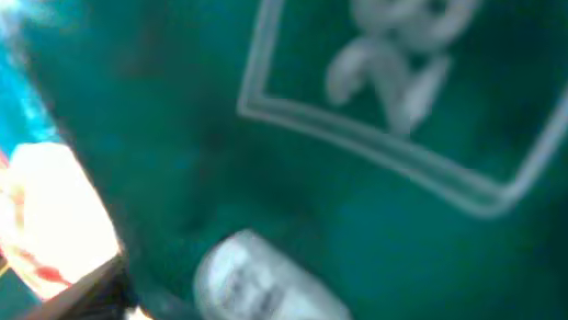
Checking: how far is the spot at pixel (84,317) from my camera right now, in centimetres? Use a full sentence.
The range from the camera to the spot at pixel (84,317) is 5.9 centimetres.

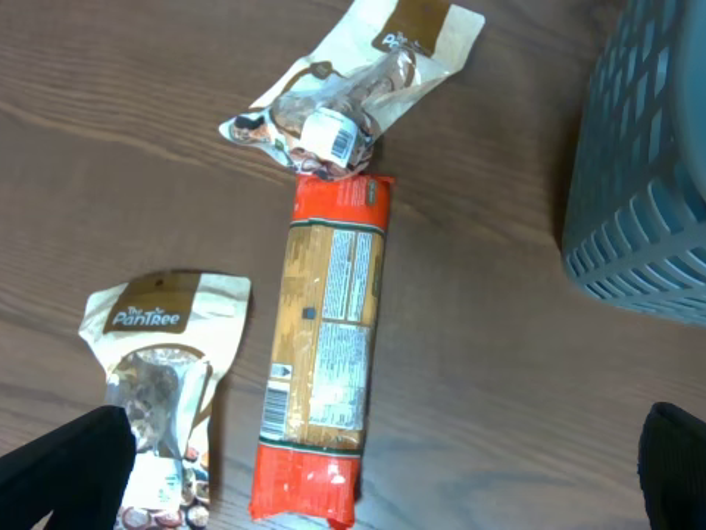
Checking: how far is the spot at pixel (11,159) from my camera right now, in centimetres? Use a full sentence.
The range from the camera to the spot at pixel (11,159) is 48.1 centimetres.

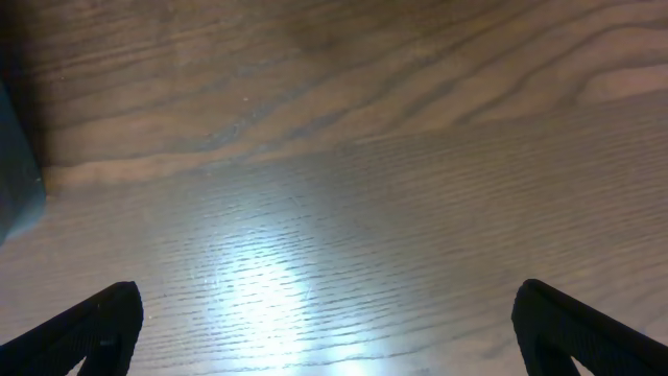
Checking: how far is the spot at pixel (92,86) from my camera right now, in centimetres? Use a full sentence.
The range from the camera to the spot at pixel (92,86) is 22.3 centimetres.

